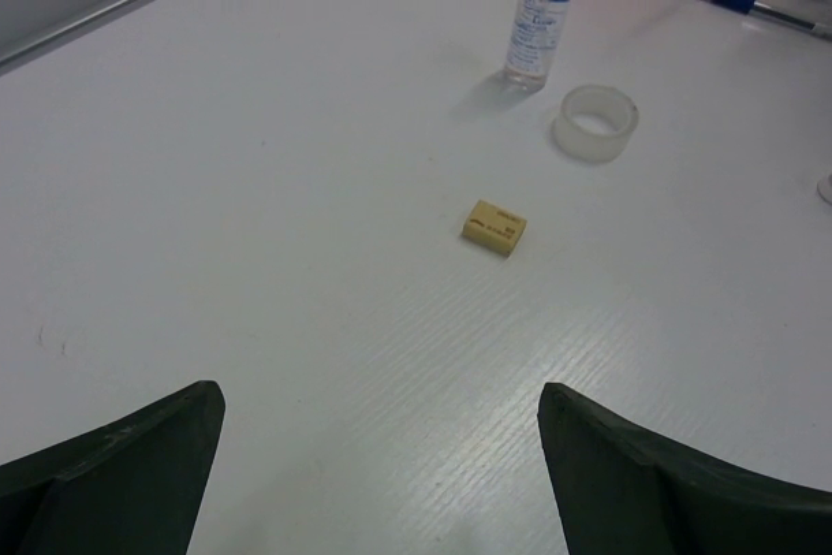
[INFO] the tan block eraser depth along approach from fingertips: 0.16 metres
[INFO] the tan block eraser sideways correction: Right: 0.06 metres
